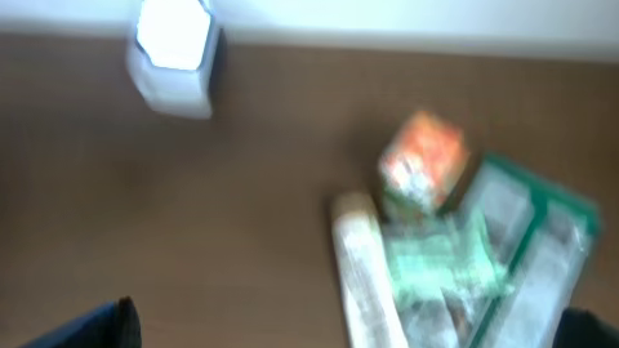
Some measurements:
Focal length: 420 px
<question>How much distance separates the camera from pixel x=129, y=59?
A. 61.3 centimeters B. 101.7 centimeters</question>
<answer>A. 61.3 centimeters</answer>
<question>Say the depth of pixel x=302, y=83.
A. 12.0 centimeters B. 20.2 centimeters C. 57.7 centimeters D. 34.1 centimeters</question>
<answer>C. 57.7 centimeters</answer>
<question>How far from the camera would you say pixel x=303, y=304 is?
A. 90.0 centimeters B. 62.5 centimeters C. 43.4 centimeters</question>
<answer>C. 43.4 centimeters</answer>
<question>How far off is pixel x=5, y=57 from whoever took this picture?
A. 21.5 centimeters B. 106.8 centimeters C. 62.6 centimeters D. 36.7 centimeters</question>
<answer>C. 62.6 centimeters</answer>
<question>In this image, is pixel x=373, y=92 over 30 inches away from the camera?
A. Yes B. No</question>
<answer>B. No</answer>
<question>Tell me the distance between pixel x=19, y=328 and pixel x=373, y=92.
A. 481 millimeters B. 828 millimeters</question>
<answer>A. 481 millimeters</answer>
